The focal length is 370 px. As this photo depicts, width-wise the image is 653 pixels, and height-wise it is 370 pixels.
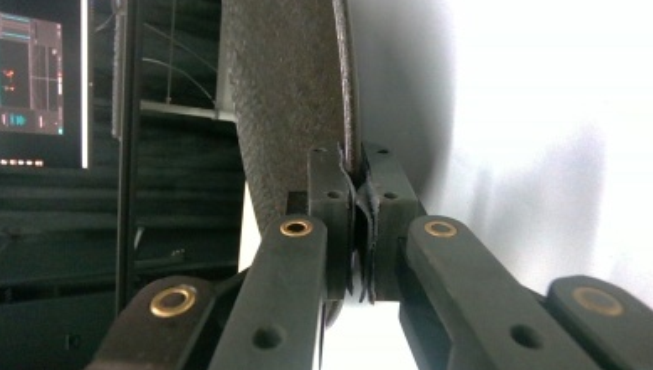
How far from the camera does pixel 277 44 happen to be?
0.576 ft

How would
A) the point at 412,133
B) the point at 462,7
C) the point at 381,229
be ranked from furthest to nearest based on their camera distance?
the point at 412,133, the point at 462,7, the point at 381,229

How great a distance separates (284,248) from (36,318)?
1424mm

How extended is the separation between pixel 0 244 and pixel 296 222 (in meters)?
2.066

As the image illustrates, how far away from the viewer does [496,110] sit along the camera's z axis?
0.119 m

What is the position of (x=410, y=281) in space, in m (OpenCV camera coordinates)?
(0.019, 0.022, 0.082)

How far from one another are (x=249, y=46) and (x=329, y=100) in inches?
2.63

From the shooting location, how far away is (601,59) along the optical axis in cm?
9.3

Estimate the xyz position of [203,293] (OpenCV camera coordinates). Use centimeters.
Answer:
(-2.2, 1.9, 6.4)

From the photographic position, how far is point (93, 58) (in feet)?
4.325

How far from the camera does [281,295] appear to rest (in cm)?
6.1

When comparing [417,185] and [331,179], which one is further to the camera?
[417,185]

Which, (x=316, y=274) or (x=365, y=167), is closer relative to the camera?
(x=316, y=274)

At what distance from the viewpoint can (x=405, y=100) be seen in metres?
0.158

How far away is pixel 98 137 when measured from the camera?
154.2cm

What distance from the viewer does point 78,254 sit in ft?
4.937

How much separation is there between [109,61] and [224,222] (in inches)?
33.99

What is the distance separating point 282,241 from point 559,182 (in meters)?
0.079

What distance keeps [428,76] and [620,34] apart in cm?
6.5

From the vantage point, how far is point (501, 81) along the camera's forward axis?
4.65 inches

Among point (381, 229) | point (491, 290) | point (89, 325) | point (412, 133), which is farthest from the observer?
point (89, 325)

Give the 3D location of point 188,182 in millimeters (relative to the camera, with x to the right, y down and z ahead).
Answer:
(-661, -12, 1743)

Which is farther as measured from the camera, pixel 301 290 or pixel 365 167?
pixel 365 167
